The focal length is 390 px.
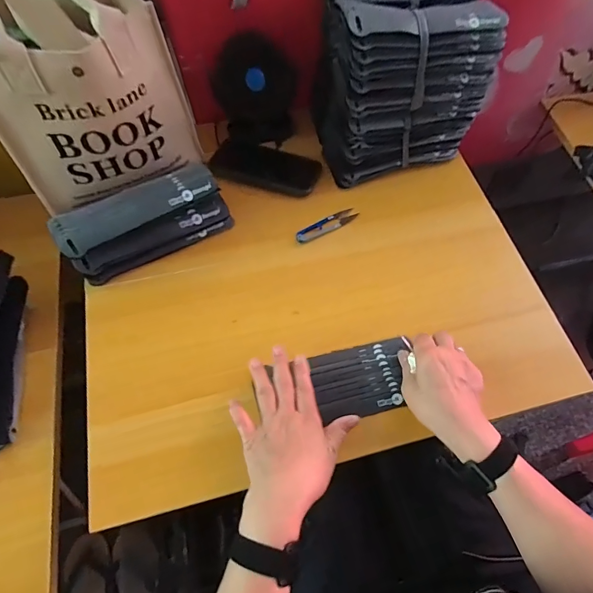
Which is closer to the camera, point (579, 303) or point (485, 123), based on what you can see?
point (485, 123)

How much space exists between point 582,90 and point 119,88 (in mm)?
894

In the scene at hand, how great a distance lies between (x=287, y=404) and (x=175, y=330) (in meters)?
0.245

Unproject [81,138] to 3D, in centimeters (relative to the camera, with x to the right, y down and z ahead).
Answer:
(-24.3, -17.6, 50.7)

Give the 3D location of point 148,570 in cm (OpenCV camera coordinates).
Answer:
(-30.2, 57.2, 77.5)

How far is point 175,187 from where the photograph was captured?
0.539m

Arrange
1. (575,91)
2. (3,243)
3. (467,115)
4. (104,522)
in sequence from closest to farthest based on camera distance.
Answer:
(104,522)
(467,115)
(3,243)
(575,91)

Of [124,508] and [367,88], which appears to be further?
[367,88]

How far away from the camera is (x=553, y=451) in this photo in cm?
87.0

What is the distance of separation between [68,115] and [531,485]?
614 mm

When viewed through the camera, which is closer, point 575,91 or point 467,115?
point 467,115

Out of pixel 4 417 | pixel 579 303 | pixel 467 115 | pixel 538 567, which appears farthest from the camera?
pixel 579 303

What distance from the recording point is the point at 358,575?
0.386m

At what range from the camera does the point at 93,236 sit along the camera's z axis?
50.7 centimetres

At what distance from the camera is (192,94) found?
0.691m

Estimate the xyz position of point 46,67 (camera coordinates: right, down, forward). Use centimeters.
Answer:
(-24.0, -21.8, 44.2)

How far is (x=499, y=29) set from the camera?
50.1cm

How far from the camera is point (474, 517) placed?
398mm

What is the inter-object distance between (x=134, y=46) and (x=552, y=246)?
4.259 feet

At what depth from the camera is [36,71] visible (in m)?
0.443

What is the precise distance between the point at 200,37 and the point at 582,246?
1.196 meters

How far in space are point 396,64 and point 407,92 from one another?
0.134ft

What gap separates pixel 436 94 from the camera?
1.809ft
